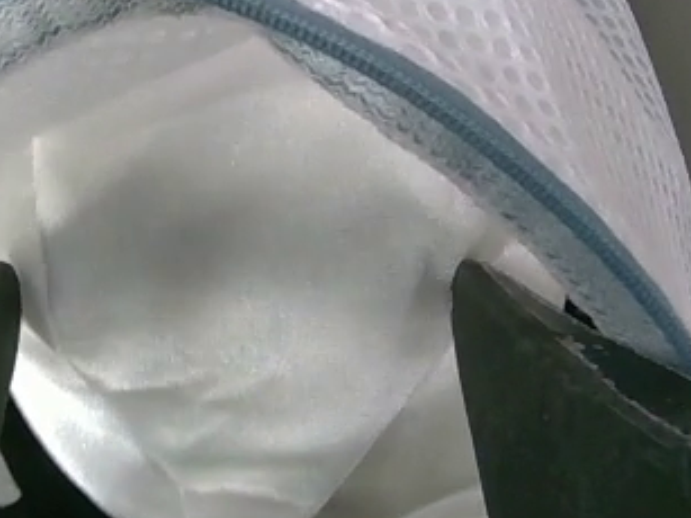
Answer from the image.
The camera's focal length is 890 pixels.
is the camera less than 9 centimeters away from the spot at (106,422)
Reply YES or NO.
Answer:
NO
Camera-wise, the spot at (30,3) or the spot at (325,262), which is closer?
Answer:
spot at (30,3)
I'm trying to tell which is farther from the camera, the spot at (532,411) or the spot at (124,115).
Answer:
spot at (124,115)
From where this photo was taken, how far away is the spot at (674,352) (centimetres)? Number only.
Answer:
11.6
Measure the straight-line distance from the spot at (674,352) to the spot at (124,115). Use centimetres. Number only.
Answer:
8.9
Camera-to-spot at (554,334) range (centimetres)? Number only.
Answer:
11.3
